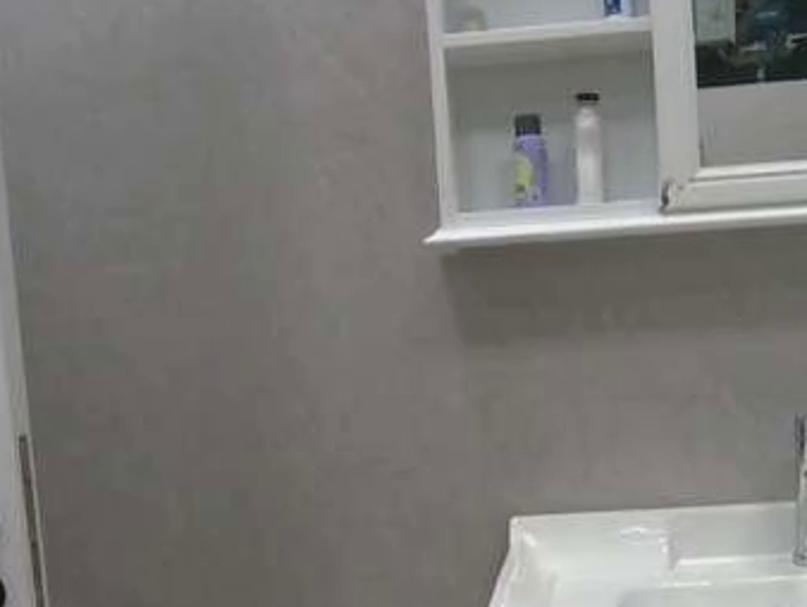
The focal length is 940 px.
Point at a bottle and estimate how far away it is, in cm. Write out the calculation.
Position in the image: (531, 151)
Edges: (531, 113), (531, 206)
Size in pixels = 206 - 113 = 93 px
Actual size ≈ 12.0 cm
Depth = focal length × actual size / size in pixels = 940 × 12.0 / 93 = 121.3 cm
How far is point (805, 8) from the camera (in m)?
1.15
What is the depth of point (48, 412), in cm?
134.6
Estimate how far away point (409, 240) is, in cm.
129.6
